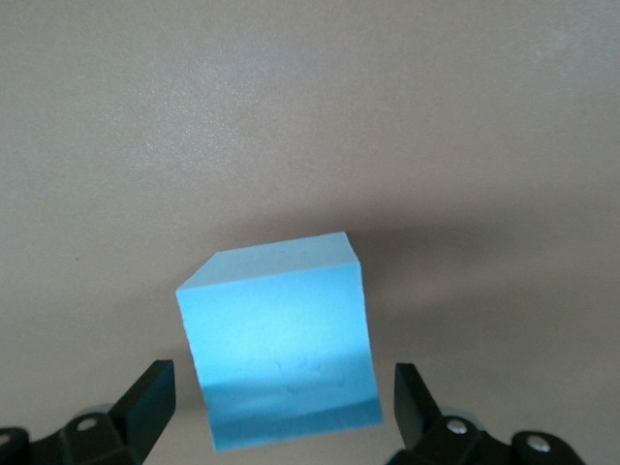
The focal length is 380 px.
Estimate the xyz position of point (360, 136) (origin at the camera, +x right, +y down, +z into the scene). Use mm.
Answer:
(22, -45, 173)

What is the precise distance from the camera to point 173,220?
179 mm

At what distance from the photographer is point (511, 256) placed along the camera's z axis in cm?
18.2

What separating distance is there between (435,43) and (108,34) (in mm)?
147

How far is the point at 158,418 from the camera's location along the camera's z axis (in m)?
0.134

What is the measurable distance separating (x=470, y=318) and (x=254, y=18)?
17.4 cm

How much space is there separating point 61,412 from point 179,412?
0.203ft

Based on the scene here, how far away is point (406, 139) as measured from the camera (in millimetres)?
173

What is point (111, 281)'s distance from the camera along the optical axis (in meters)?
0.183

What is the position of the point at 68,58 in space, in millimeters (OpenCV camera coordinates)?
(-110, -79, 168)

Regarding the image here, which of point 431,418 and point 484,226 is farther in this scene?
point 484,226

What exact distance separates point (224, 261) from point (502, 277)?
13.3cm

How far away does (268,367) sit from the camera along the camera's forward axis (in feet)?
0.393

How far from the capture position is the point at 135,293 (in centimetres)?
18.4

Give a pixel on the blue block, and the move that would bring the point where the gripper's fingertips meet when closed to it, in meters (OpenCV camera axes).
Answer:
(281, 340), offset (0.001, -0.026, -0.045)

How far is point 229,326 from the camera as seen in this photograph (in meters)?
0.117

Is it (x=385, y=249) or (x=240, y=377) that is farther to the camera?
(x=385, y=249)

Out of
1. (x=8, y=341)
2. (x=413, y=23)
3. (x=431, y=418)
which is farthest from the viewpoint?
(x=8, y=341)
